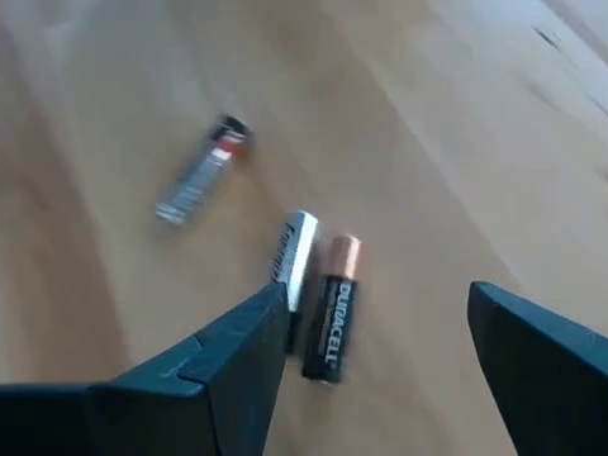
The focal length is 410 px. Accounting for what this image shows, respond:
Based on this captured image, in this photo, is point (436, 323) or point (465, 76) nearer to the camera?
point (436, 323)

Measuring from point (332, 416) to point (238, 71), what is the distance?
0.491 feet

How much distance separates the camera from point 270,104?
18.1cm

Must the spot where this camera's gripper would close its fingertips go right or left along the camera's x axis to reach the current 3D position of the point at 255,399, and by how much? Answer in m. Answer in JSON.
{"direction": "left", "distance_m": 0.031}

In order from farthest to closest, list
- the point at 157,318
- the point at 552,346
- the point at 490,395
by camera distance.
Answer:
the point at 157,318
the point at 490,395
the point at 552,346

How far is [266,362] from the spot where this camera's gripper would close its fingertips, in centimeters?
3.8

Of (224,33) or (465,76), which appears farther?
(224,33)

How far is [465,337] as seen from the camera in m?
0.132

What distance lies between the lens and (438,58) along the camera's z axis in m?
0.174

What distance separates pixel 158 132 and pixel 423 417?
0.508 feet

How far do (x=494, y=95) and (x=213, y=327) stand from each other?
146mm

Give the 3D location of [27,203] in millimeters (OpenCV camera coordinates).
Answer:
(-116, -10, 185)

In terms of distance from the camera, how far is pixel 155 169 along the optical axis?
0.588 ft

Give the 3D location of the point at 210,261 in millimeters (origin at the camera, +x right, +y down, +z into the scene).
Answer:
(-35, 13, 159)

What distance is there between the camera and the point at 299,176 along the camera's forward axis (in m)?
0.165

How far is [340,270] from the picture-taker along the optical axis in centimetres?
14.5

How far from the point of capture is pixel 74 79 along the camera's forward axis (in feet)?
0.677

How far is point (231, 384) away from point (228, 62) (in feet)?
0.536

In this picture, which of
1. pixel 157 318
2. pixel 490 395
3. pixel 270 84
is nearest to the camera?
pixel 490 395

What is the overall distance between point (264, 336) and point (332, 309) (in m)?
0.059

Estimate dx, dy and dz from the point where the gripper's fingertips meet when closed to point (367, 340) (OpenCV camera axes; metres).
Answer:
(0.000, 0.020, 0.031)

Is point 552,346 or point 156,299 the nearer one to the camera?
point 552,346

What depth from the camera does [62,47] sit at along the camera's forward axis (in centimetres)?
21.6

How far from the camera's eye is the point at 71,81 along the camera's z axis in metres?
0.206

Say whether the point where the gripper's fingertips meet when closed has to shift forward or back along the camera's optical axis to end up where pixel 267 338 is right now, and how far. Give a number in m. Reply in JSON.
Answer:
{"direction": "back", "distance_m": 0.023}

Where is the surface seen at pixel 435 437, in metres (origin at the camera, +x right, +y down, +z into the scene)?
(0.041, 0.065, 0.124)

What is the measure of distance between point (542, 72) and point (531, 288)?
9.3 cm
